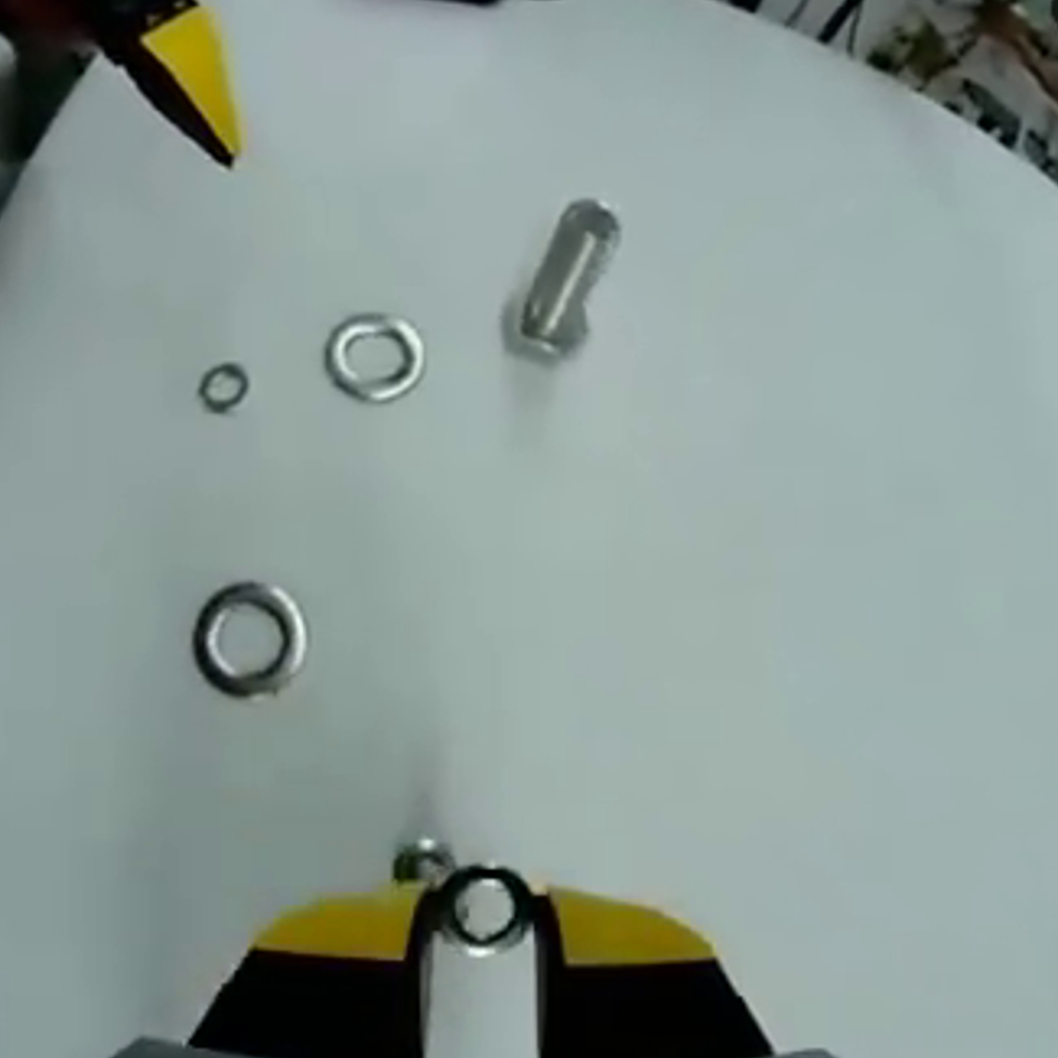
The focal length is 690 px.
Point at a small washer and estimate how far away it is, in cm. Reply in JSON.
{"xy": [369, 327], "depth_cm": 23.7}
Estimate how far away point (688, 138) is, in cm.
29.2
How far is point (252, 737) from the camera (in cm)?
20.3
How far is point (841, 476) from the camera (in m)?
0.26
